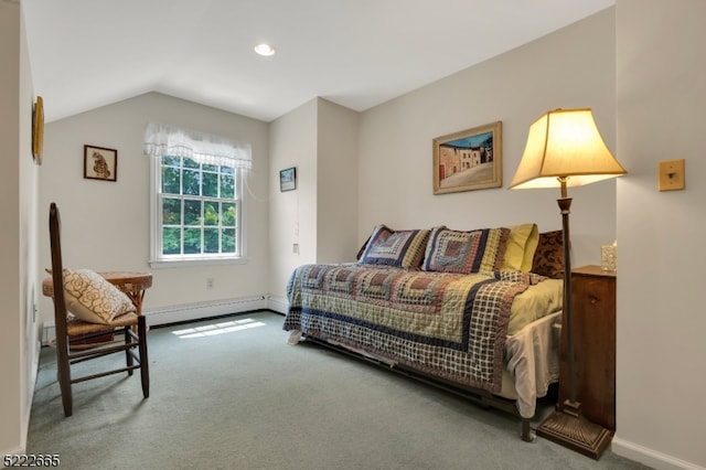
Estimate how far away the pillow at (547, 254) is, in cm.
240.6
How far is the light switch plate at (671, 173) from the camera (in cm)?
135.4
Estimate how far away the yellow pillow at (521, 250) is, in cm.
241.6
